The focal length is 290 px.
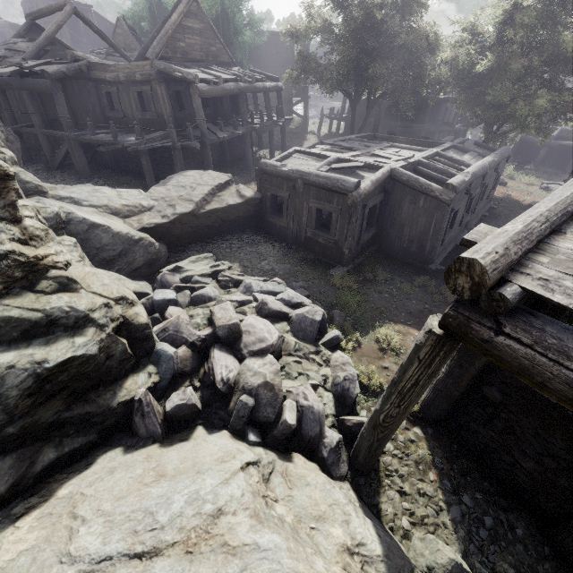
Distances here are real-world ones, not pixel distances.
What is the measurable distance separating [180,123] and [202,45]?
5287 mm

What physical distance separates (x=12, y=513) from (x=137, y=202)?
341 inches

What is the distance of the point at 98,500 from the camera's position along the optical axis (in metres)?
3.65

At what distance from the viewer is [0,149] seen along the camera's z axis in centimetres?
777

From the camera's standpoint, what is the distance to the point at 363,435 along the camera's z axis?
15.5 ft

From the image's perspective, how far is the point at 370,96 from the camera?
23.6 m

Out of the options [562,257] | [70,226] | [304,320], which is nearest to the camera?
[562,257]

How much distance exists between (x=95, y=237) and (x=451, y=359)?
904 centimetres

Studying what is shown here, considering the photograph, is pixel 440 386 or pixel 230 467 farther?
pixel 440 386

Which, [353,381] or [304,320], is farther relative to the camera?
[304,320]

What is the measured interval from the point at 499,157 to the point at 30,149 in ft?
94.5

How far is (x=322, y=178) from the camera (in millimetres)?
9859

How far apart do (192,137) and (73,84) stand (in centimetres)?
888

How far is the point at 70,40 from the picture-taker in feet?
143

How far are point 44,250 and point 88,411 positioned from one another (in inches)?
104

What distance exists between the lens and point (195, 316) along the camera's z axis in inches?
272

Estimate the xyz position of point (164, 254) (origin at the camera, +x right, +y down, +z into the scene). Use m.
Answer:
(-4.16, -1.08, 9.74)

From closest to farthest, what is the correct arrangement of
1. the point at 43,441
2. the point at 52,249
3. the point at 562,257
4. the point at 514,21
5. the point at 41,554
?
the point at 562,257 → the point at 41,554 → the point at 43,441 → the point at 52,249 → the point at 514,21

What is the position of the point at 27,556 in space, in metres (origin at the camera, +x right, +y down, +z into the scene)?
(-2.78, 2.90, 3.07)

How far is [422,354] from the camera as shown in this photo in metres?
3.39

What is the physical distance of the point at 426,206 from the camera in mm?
10172

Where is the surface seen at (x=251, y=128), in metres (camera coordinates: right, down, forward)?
(-2.28, -10.20, 18.50)

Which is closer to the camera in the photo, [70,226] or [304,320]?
[304,320]
